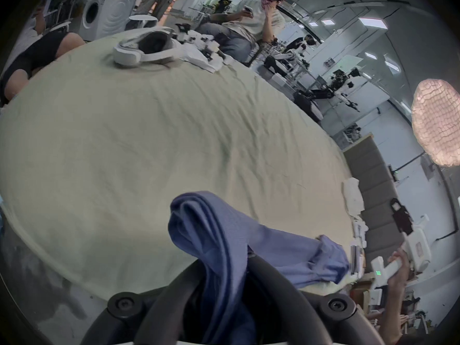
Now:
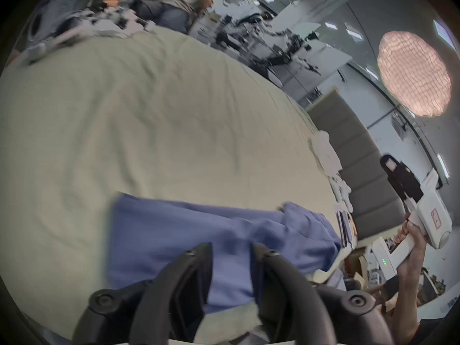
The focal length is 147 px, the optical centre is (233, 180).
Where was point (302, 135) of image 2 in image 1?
[337, 180]
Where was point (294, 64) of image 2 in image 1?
[336, 99]
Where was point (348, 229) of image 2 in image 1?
[358, 261]
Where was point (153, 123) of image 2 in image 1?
[261, 176]
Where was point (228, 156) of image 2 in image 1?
[296, 201]
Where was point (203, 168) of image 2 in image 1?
[286, 209]
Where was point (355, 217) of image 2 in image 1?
[367, 252]
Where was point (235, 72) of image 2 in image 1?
[294, 120]
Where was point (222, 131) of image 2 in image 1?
[293, 182]
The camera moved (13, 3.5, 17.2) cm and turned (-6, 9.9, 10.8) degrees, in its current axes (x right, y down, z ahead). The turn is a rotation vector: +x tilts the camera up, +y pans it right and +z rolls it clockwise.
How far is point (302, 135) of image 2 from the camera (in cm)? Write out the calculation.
In image 1: (337, 180)
Lens distortion: too large to triangulate
Depth by eye ≈ 66.7 cm
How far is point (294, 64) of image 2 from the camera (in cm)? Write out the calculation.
In image 1: (336, 99)
Lens distortion: too large to triangulate
Depth by eye ≈ 271.5 cm
